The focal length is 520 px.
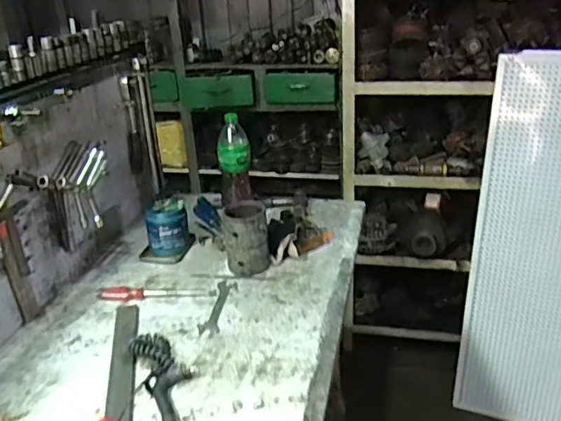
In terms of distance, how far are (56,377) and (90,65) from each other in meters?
0.649

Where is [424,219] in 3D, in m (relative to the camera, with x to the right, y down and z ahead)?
(0.544, 0.035, 1.953)

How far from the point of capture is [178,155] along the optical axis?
219.3 centimetres

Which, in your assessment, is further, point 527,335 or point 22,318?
point 527,335

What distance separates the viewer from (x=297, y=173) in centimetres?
211.1

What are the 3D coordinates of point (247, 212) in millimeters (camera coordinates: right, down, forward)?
(-69, 5, 1099)

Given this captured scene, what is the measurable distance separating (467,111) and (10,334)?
1.523 meters

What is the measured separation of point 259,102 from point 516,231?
3.301 ft

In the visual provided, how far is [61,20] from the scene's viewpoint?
7.122ft

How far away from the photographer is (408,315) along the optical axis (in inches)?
79.85

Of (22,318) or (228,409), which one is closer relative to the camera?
(228,409)

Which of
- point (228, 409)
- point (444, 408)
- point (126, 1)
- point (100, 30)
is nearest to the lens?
point (228, 409)

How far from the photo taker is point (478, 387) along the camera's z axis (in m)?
1.798

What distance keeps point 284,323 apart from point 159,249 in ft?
1.205

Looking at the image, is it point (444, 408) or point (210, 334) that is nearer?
point (210, 334)

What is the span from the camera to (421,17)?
164.6cm

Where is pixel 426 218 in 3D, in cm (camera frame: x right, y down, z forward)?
(55.0, 3.0, 195.4)

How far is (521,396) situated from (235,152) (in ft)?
4.234

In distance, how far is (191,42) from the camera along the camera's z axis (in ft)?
6.821

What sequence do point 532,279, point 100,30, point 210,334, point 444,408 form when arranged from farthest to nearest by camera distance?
point 444,408 → point 532,279 → point 100,30 → point 210,334

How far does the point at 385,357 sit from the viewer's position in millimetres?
2002

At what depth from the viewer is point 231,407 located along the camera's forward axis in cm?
76.9

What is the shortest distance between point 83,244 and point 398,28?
117.8cm
